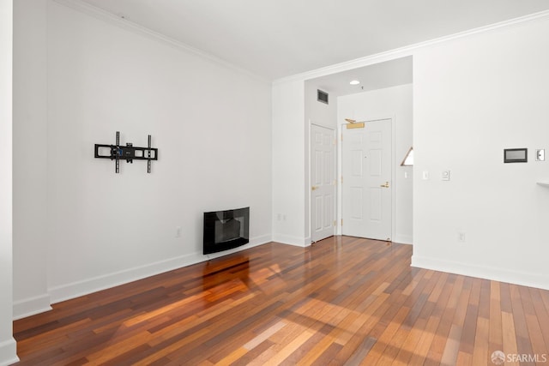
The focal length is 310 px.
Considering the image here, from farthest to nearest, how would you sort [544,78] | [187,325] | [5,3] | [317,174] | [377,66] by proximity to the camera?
[317,174]
[377,66]
[544,78]
[187,325]
[5,3]

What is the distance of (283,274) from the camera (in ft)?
12.2

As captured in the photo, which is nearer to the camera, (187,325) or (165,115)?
(187,325)

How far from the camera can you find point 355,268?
13.0 ft

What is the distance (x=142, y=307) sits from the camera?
283 cm

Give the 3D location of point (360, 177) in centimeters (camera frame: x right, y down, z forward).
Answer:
(164, -10, 587)

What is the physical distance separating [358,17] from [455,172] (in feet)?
7.14

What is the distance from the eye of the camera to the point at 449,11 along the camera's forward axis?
3.18 meters

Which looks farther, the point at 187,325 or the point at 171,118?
the point at 171,118

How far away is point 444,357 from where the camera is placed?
6.75 feet

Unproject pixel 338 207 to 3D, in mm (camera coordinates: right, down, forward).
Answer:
(1271, 495, 6129)

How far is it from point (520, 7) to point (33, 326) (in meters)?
5.34

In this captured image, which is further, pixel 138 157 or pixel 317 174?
pixel 317 174

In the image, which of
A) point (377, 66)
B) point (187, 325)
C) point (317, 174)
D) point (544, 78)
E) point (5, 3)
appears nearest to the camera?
point (5, 3)

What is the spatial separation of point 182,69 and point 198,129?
31.1 inches

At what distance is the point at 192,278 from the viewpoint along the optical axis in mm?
3607

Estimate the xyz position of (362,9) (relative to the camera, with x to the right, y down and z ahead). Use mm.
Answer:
(897, -1777, 3145)

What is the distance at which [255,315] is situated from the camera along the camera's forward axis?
2.66 m

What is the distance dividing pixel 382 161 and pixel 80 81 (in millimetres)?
4707

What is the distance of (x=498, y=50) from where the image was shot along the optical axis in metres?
3.52

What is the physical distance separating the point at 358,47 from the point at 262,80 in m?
1.83

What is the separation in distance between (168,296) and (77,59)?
2503 millimetres

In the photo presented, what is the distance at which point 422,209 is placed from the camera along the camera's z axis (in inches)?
158
